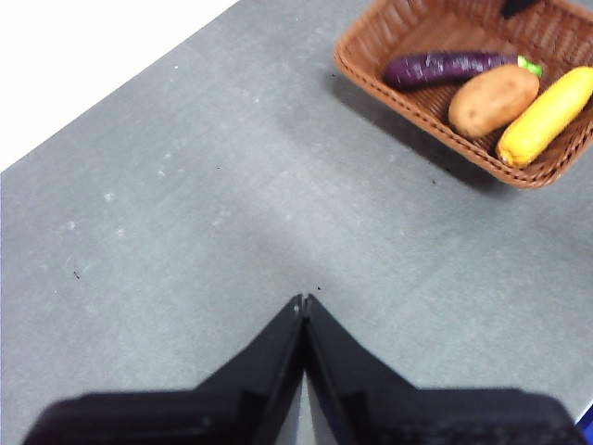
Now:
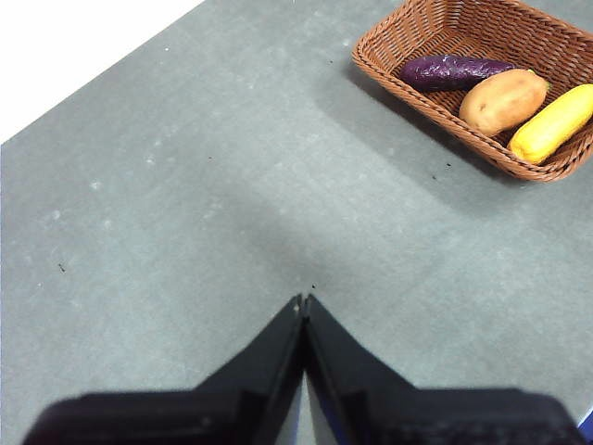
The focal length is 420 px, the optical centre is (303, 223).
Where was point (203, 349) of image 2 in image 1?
[213, 349]
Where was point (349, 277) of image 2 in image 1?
[353, 278]
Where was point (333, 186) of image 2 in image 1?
[336, 192]
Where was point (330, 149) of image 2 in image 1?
[333, 157]
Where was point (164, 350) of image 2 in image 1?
[175, 352]
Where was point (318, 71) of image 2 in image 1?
[320, 84]
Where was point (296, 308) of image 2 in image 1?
on the gripper
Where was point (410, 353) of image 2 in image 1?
[413, 350]
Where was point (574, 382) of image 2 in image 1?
[575, 375]
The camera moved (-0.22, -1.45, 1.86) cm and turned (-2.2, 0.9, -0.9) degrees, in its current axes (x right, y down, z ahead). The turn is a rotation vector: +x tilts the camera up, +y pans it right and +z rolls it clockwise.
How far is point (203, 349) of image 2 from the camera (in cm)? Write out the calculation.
Same point in image 1: (213, 349)
Lens distortion: small
Without the rotation = (213, 349) rotated by (2.2, -0.9, 0.9) degrees = (205, 331)
Shift in y = 331 − 349 = -18 px
Pixels from centre = 331 − 223 = 108 px
Depth = (focal length × move down − pixels from centre × move ahead) / shift = (420 × (-1.45) − 108 × 1.86) / (-18) = (-609 − 200.88) / (-18) = -809.88 / (-18) = 45.0 cm
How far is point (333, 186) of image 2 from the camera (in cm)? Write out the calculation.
Same point in image 1: (336, 192)
Lens distortion: small
Without the rotation = (336, 192) rotated by (2.2, -0.9, 0.9) degrees = (330, 176)
Shift in y = 176 − 186 = -10 px
Pixels from centre = 176 − 223 = -47 px
Depth = (focal length × move down − pixels from centre × move ahead) / shift = (420 × (-1.45) − (-47) × 1.86) / (-10) = (-609 − (-87.42)) / (-10) = -521.58 / (-10) = 52.2 cm
